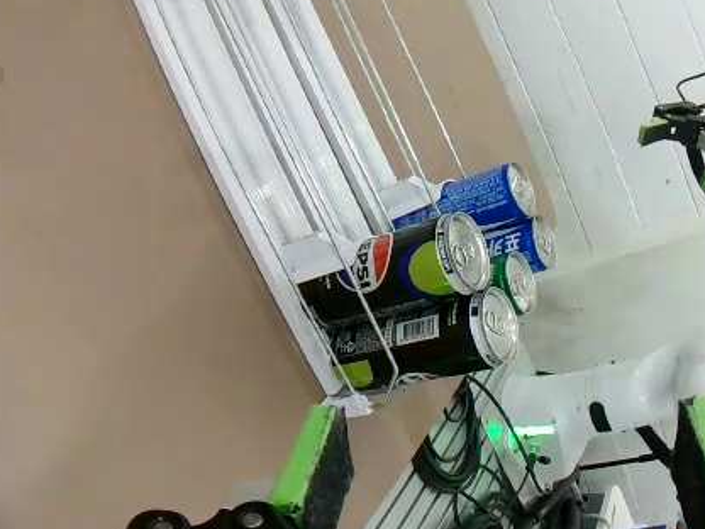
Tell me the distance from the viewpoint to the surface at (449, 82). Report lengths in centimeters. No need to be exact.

About 80 cm.

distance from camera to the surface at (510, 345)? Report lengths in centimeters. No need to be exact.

About 41 cm.

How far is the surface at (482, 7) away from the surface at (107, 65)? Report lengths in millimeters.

About 1745 mm.

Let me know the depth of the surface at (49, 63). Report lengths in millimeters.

About 344 mm.

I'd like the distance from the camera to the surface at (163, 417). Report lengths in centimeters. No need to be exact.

About 36 cm.

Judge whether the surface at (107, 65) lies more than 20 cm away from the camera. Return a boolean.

True

